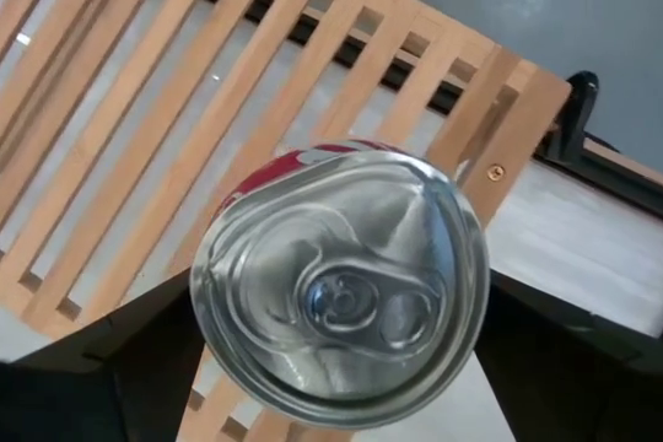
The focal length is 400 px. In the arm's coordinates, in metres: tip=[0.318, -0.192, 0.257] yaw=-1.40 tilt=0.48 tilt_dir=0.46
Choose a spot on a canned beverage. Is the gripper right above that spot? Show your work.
Canned beverage: pixel (339, 271)
Spot straight below the gripper: (337, 289)
Gap right in the image ≈ 0.002 m
Gap up in the image ≈ 0.006 m
Image right, in the arm's axes = (cos(yaw), sin(yaw)) = (cos(-1.40), sin(-1.40)) = (0.170, -0.985)
Image up, in the arm's axes = (-sin(yaw), cos(yaw)) = (0.985, 0.170)
Move = gap right × image right + gap up × image up = 0.002 × (0.170, -0.985) + 0.006 × (0.985, 0.170) = (0.006, -0.001) m
New position = tip + move = (0.318, -0.192) + (0.006, -0.001) = (0.324, -0.193) m
Length of the move = √(0.006² + (-0.001)²) = 0.006 m
Lined up (within 0.02 m)? 0.006 < 0.02, so yes
